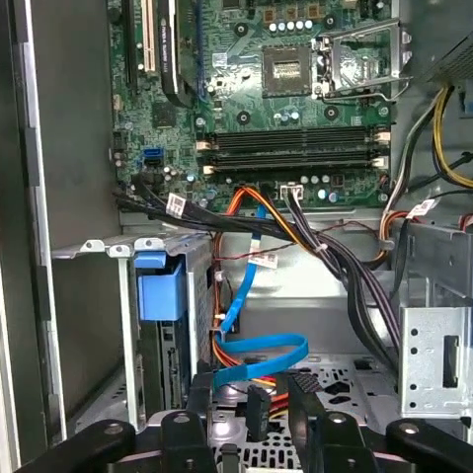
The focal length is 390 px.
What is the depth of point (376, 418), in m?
0.27
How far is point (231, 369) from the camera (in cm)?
19.3
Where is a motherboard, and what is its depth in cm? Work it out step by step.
Position in the image: (261, 93)
Endpoints: (114, 105), (390, 105)
Size in the image = 390 - 114 = 276 px
Physical size ≈ 24.2 cm
Depth = focal length * physical size / size in the image = 390 * 24.2 / 276 = 34.2 cm
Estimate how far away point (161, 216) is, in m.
0.30
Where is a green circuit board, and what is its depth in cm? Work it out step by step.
Position in the image: (239, 42)
Endpoints: (114, 104), (388, 104)
Size in the image = 388 - 114 = 274 px
Physical size ≈ 24.0 cm
Depth = focal length * physical size / size in the image = 390 * 24.0 / 274 = 34.2 cm
